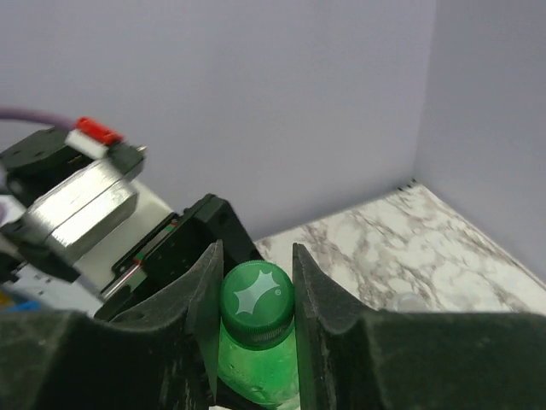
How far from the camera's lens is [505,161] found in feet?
2.231

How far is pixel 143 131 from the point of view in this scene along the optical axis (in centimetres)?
63.9

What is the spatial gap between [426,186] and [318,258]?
15.60 inches

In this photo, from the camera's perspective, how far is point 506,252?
0.744m

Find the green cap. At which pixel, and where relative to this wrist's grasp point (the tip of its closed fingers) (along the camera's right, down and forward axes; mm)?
[256, 297], offset (-1, 13, -28)

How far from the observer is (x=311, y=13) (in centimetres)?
61.8

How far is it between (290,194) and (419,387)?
83.4cm

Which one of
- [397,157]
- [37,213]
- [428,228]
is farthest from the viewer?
[397,157]

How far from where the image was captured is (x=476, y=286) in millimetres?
692

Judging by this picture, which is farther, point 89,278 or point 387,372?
point 89,278

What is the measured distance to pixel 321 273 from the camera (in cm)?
10.4

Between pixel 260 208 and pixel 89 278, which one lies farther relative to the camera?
pixel 260 208

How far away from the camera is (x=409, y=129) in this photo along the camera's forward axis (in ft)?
2.874

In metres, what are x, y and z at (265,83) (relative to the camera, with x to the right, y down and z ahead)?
(-0.020, -0.248, 0.667)

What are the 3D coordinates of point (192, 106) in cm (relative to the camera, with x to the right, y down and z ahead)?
(-16.0, -19.5, 64.3)

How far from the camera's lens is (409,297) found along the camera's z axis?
453 millimetres

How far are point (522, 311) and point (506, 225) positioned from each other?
0.186 metres

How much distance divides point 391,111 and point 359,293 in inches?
17.53
